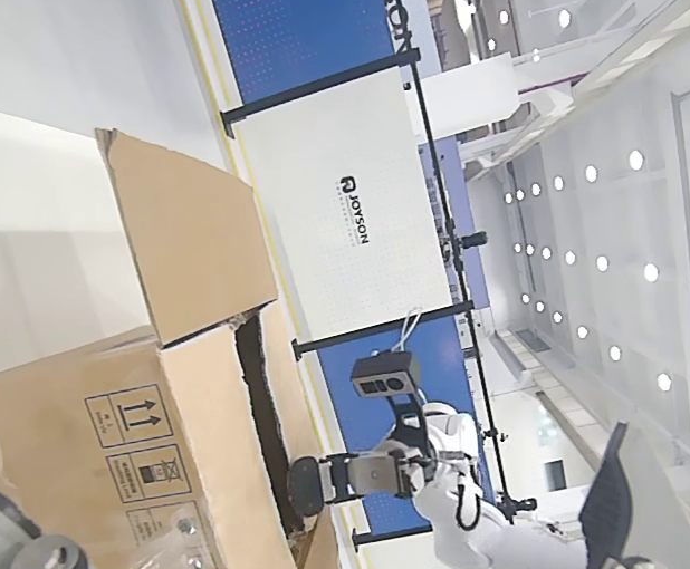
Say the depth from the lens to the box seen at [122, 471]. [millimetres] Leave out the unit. 304
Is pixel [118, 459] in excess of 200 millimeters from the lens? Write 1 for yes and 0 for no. 1
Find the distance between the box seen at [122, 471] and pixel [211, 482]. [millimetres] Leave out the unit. 53
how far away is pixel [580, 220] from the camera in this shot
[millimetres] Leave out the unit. 7489
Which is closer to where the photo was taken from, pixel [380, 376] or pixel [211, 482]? pixel [211, 482]
